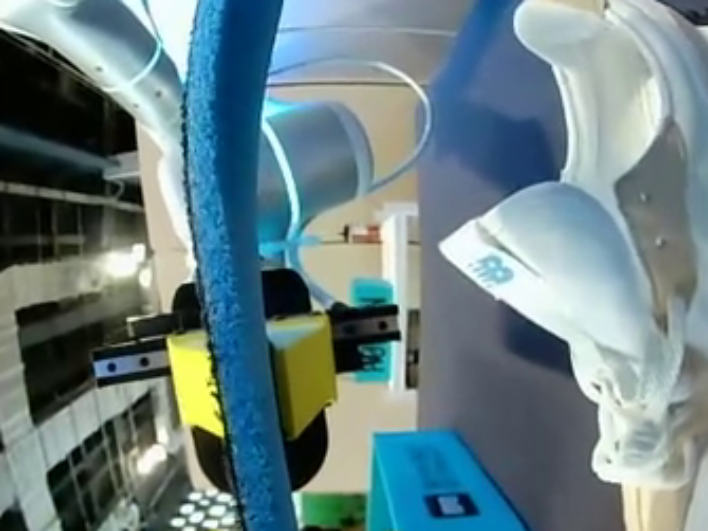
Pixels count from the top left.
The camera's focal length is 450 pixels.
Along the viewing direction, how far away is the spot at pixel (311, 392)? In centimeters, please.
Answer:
around 11.1 cm
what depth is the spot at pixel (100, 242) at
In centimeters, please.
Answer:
around 655.5 cm
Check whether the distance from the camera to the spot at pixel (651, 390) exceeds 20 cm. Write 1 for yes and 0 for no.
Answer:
0
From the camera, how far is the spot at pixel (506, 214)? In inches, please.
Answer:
around 5.1 in
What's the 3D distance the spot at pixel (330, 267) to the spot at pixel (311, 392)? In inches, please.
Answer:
around 84.1 in
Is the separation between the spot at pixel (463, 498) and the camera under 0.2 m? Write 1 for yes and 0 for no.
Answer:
0
